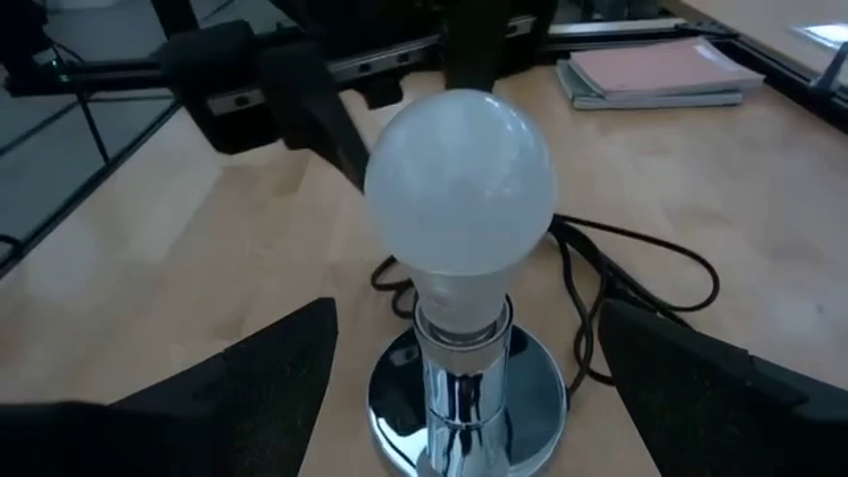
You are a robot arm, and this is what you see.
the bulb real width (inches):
2.0
